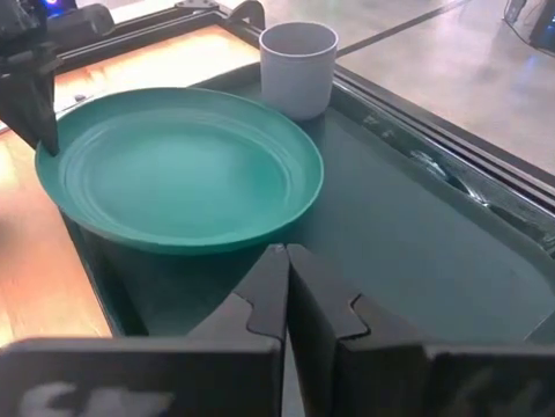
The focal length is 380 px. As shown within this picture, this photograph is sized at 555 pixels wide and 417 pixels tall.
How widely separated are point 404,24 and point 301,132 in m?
2.990

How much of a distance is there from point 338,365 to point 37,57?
0.312 meters

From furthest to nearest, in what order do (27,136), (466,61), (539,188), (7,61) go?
(466,61), (539,188), (27,136), (7,61)

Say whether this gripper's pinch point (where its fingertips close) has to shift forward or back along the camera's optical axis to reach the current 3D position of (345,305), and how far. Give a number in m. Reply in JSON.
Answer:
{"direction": "back", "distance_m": 0.039}

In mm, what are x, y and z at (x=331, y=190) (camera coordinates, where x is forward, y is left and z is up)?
(375, -52, 18)

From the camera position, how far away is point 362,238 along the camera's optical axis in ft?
1.103

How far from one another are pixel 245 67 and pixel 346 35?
8.711ft

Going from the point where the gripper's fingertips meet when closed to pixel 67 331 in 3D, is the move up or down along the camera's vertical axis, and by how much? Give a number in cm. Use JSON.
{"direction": "down", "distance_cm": 7.7}

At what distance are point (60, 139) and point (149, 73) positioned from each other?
0.257 m

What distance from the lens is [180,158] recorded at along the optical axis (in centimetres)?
38.5

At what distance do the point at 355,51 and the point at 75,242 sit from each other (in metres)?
2.706

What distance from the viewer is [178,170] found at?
0.375m

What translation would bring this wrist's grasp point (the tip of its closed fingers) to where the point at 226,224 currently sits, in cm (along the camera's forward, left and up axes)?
(22.6, 4.9, 0.4)

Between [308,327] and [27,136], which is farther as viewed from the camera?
[27,136]

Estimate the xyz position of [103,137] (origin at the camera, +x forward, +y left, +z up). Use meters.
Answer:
(0.363, 0.176, 0.072)

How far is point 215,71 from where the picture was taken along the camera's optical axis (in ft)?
1.784

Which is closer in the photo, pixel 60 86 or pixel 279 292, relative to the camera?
pixel 279 292

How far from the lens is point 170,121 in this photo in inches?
15.83

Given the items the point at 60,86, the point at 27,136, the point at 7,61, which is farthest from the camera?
the point at 60,86

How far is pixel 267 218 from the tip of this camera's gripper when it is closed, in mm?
223

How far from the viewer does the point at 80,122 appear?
350mm

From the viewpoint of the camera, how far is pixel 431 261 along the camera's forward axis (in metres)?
0.320

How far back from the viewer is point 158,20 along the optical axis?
642mm

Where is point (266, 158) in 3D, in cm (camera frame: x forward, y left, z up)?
(38.8, 1.2, 5.2)

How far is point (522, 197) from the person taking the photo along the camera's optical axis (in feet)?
1.139

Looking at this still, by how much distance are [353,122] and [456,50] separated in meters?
2.644
